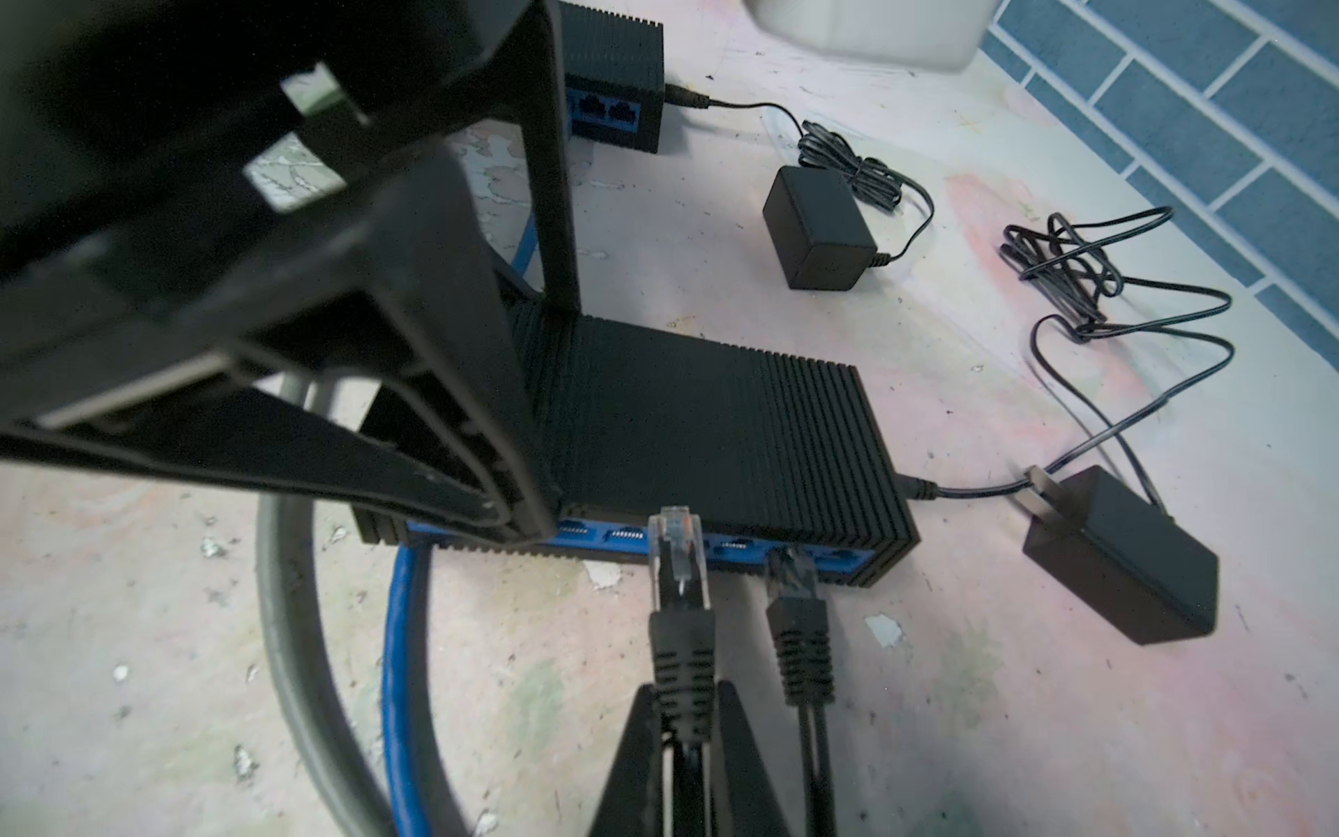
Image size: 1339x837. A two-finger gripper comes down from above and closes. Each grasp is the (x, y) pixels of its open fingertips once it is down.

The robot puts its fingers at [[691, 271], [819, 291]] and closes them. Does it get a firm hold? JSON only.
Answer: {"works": false, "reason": "finger_hits_object"}

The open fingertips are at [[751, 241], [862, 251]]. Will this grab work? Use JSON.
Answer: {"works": true}

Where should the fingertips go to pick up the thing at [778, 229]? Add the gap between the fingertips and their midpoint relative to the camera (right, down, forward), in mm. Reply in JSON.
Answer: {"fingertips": [[743, 195], [873, 271]], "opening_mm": 73, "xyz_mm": [63, -95, 233]}

